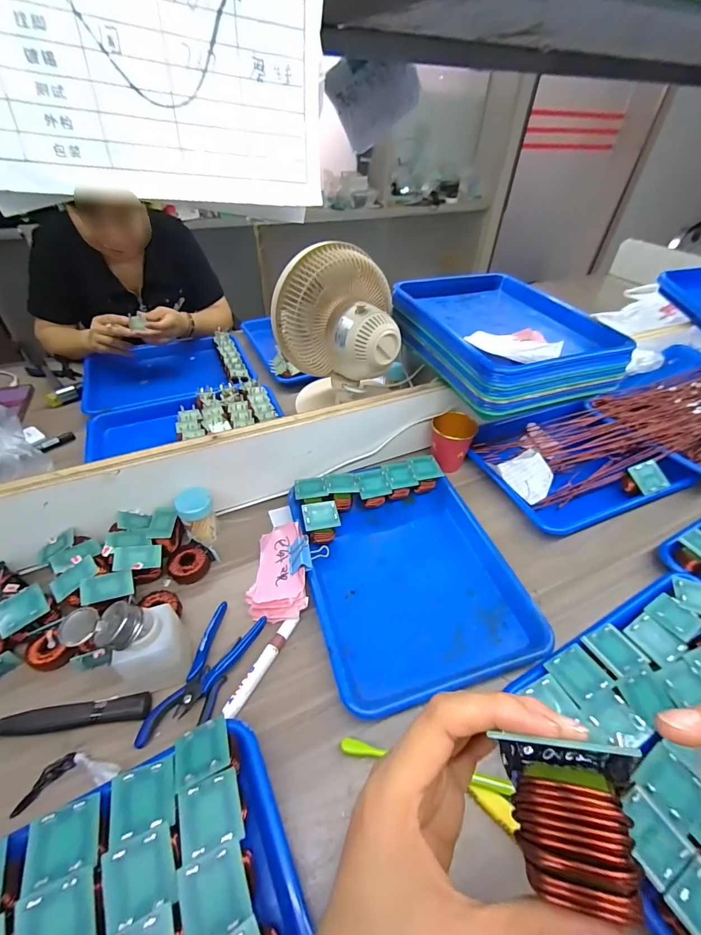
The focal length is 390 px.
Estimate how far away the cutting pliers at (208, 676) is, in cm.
40.5
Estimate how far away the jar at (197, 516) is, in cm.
52.6
